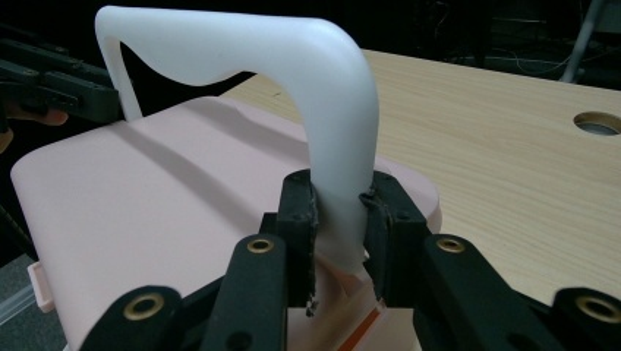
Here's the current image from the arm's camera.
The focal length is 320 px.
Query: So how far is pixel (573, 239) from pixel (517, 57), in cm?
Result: 187.0 centimetres
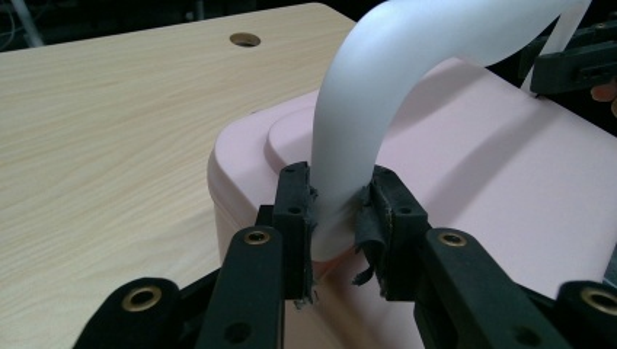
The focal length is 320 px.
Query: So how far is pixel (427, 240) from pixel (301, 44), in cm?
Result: 51.8 centimetres
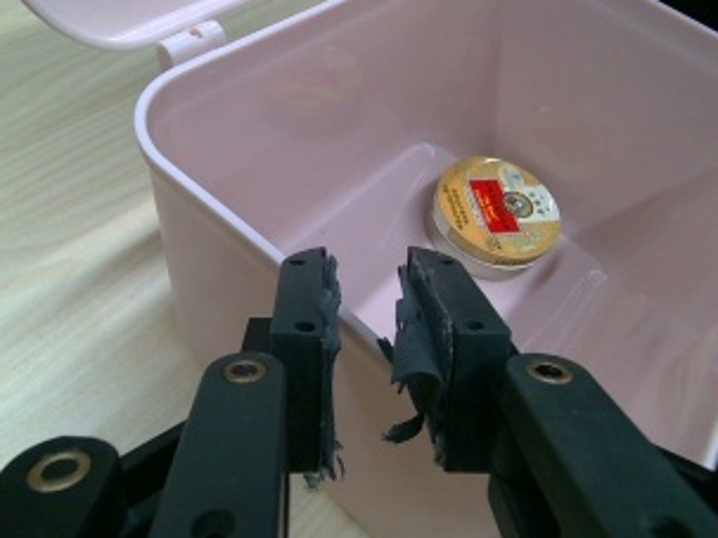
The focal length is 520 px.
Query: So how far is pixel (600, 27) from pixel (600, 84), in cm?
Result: 2.6 centimetres
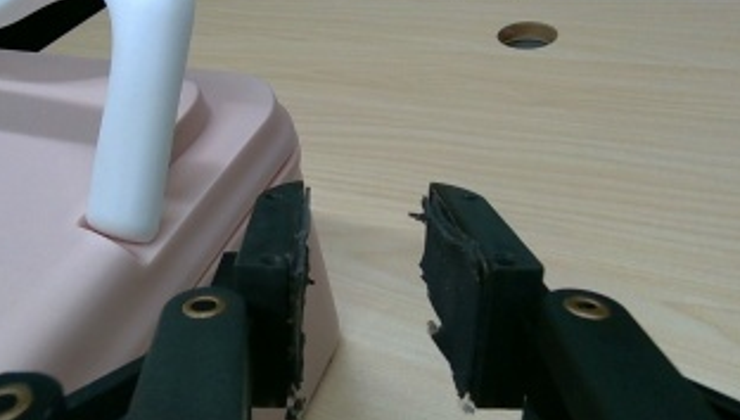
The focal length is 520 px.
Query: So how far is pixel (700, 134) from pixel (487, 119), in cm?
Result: 13.1 centimetres
